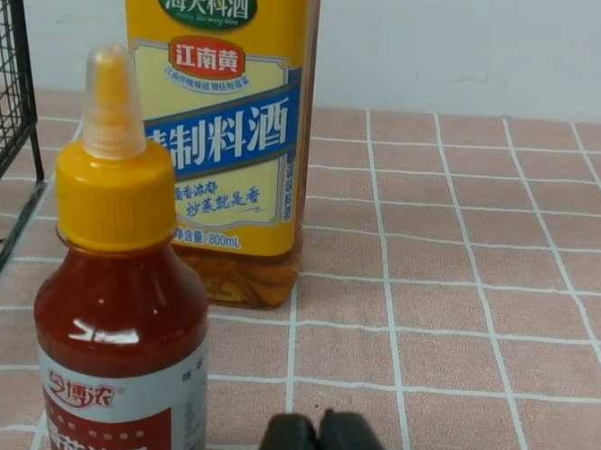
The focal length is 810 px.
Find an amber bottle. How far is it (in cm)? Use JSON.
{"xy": [224, 106], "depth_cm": 35.5}
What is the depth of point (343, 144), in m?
0.59
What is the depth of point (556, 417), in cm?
37.4
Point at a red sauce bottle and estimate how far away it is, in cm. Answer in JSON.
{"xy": [122, 355], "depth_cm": 24.7}
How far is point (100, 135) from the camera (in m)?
0.23
